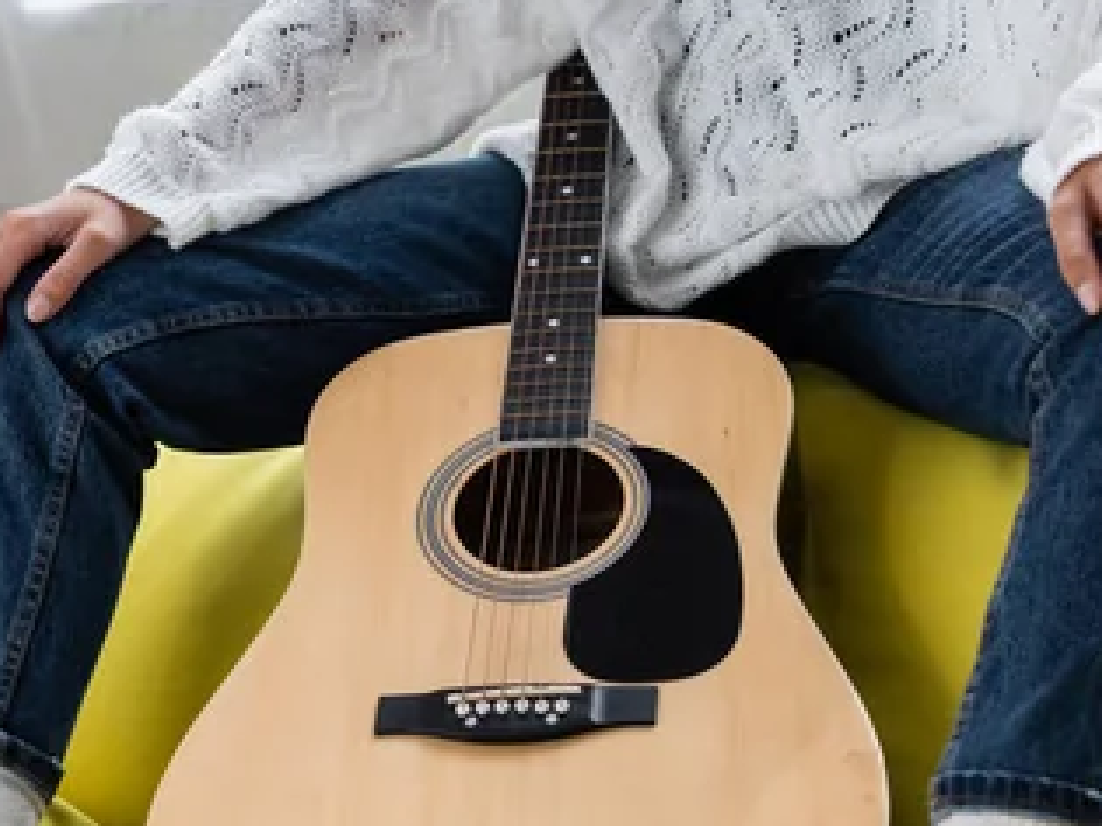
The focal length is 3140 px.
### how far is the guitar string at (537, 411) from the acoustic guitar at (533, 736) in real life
0.9 ft

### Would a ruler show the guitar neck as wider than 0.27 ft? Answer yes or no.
No

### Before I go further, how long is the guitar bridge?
0.5 ft

